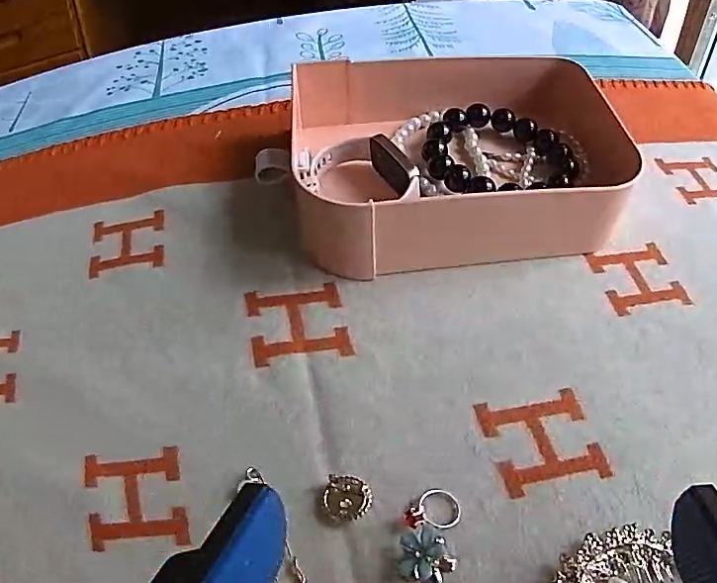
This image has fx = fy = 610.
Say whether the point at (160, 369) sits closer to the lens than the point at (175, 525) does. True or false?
false
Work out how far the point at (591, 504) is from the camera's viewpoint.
22.0 cm
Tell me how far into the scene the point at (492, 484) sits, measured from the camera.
23.0 cm
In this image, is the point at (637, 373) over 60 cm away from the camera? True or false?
false
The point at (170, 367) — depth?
27.4 cm
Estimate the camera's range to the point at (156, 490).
23.6 cm
